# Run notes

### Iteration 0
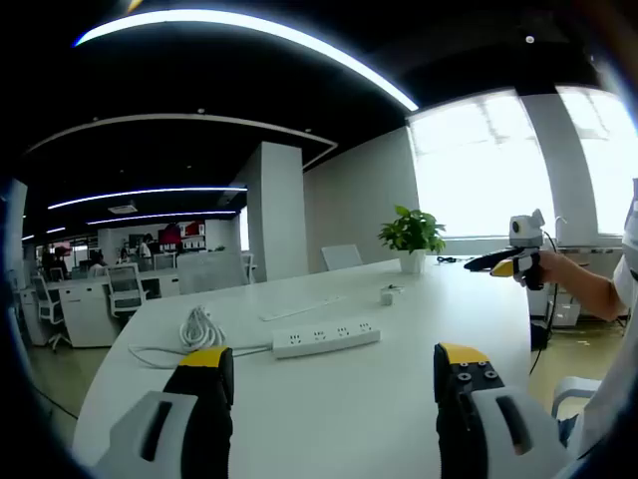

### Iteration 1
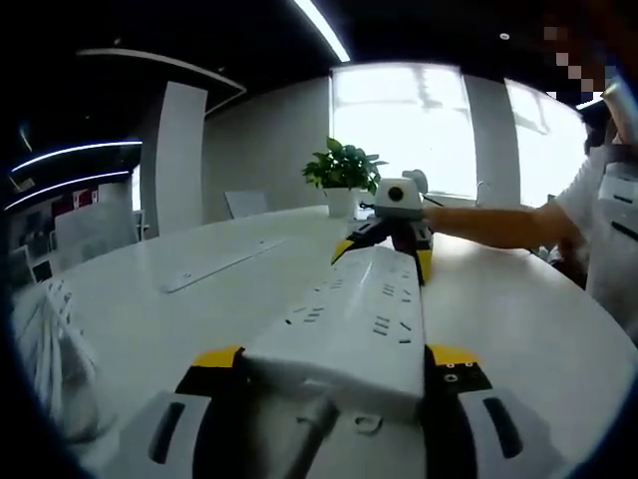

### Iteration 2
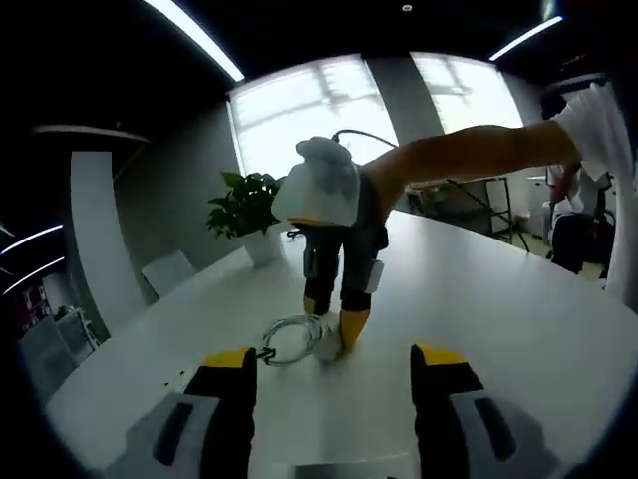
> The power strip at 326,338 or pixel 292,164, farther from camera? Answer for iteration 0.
It would be pixel 292,164.
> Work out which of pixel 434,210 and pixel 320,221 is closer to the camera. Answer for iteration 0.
It looks like pixel 434,210 is nearer.
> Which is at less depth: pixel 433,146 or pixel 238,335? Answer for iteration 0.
Going with pixel 238,335.
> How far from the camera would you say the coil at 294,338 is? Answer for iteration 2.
Maybe 0.9 feet.
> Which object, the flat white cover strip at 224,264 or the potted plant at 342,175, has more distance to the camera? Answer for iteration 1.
I'd go with the potted plant.
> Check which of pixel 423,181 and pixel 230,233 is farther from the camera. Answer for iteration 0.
Pixel 230,233 is the farther one.
